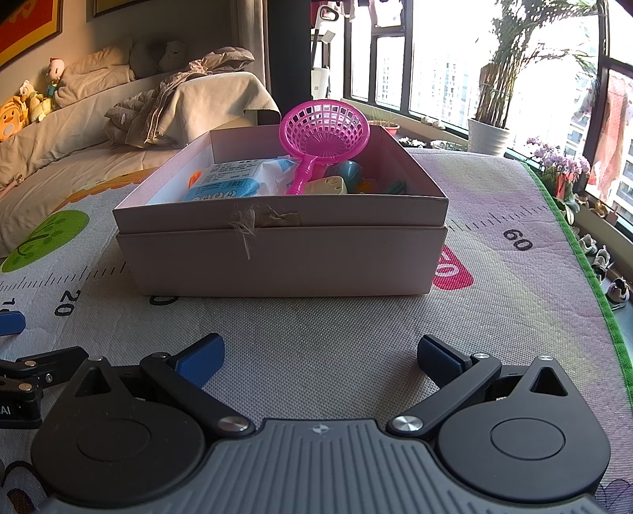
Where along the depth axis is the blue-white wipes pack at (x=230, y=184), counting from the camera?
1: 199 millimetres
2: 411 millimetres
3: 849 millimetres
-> 1
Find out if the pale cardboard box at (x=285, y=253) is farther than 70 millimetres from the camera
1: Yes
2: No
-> 1
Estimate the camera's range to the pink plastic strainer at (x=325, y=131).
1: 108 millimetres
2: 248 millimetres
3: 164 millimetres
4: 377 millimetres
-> 2
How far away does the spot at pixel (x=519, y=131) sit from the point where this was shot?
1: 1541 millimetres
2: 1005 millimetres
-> 1
